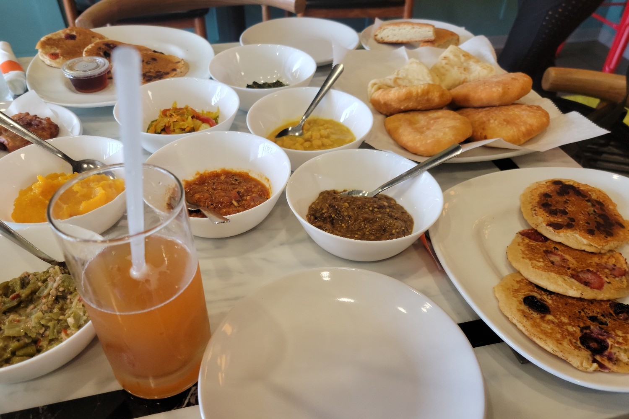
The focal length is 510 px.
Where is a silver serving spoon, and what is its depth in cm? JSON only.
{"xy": [411, 171], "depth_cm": 48.0}
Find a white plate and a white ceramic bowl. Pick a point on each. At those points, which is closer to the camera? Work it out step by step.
White plate: at (127, 34), depth ≈ 80.6 cm
White ceramic bowl: at (368, 180), depth ≈ 51.4 cm
Comparison: 51.4 < 80.6
Closer to the camera: white ceramic bowl
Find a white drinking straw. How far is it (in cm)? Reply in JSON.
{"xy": [132, 146], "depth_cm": 25.5}
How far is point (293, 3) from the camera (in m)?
0.863
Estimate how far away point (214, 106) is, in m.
0.622
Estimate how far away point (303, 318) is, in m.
0.391
